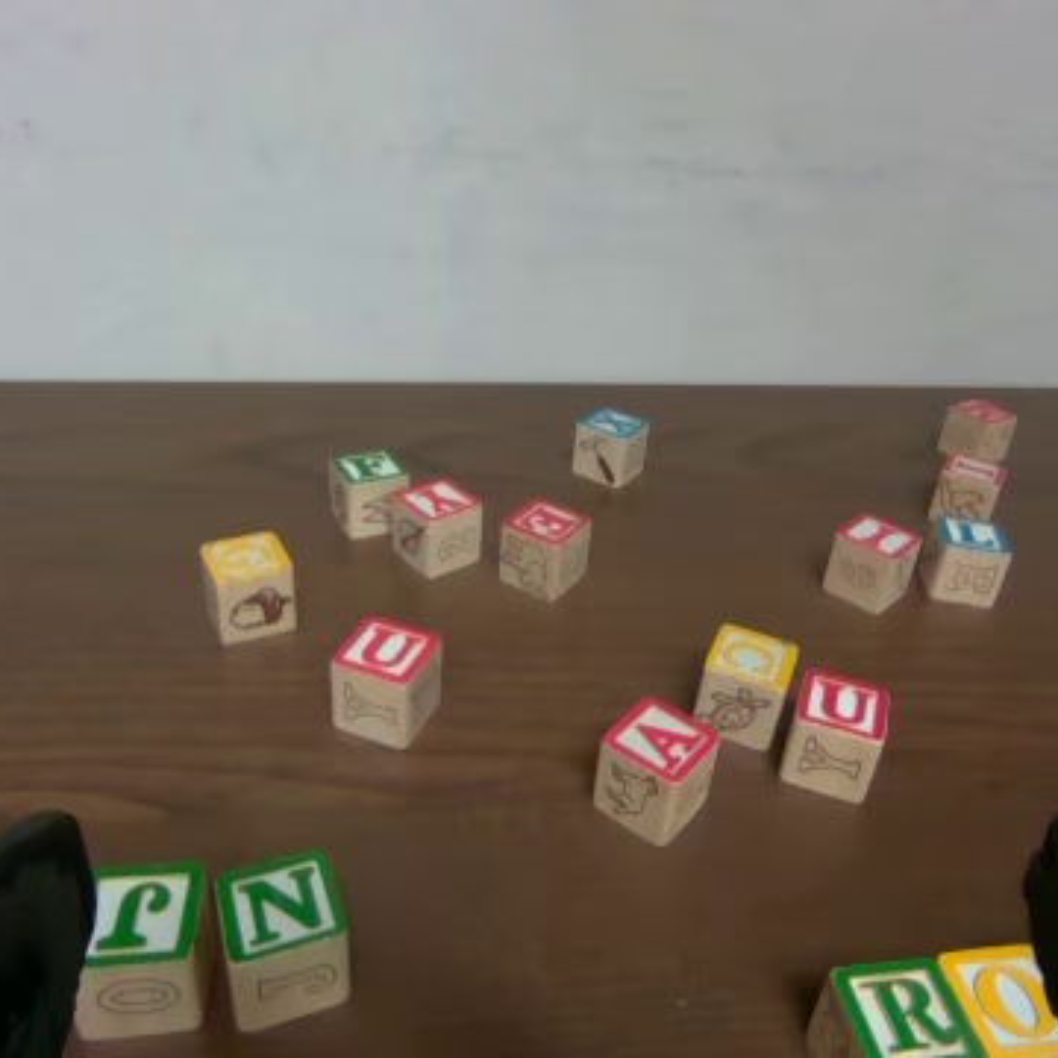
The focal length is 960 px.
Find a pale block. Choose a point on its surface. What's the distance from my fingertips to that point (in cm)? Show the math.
Where the fingertips would meet: pixel (543, 868), depth ≈ 9.5 cm
Pale block: pixel (283, 906), depth ≈ 24.5 cm
Ahead = object depth - fingertip depth = 24.5 - 9.5 = 15.0 cm
Right of the fingertips ≈ -6.8 cm
Down from the fingertips ≈ 6.3 cm
Straight-line distance = √(ahead² + right² + down²) = √(15.0² + (-6.8)² + 6.3²) = 17.6 cm
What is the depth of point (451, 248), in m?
0.576
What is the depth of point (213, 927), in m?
0.254
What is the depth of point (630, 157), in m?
0.568
